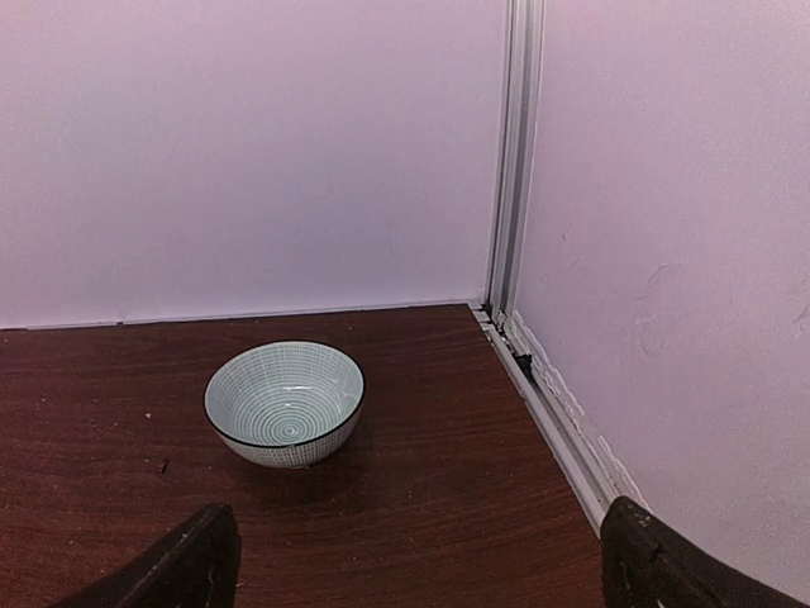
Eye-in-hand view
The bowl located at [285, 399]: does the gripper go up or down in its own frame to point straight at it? down
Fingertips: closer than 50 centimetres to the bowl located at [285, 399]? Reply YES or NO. YES
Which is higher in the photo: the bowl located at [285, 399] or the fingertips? the bowl located at [285, 399]
